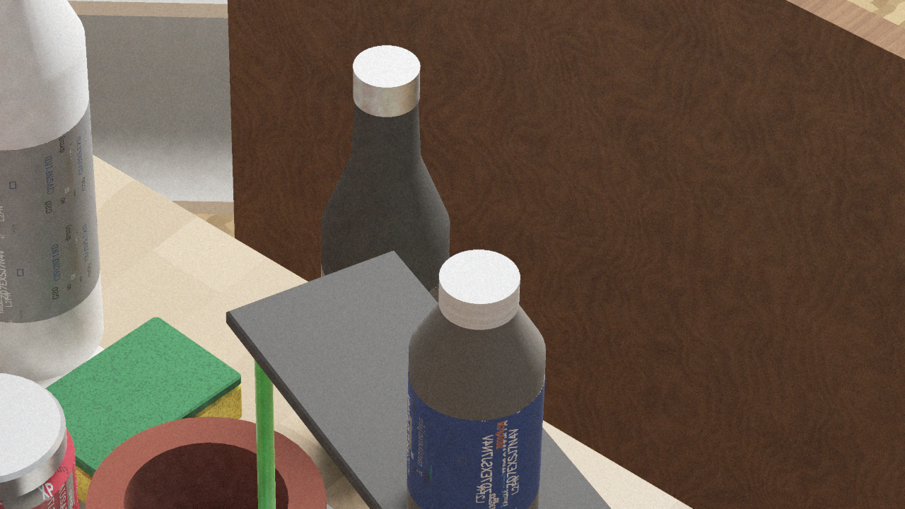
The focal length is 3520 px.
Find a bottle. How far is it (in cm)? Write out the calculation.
Location: (475, 392)
Edges: (408, 378), (544, 380)
Apparent span = √((544 − 408)² + (380 − 378)²) = 136 px
Real span ≈ 5.1 cm
Depth = focal length × real span ÷ apparent span = 3520 × 5.1 ÷ 136 = 132.0 cm
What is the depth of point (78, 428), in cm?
168.4
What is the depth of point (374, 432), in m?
1.415
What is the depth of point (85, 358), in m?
1.761
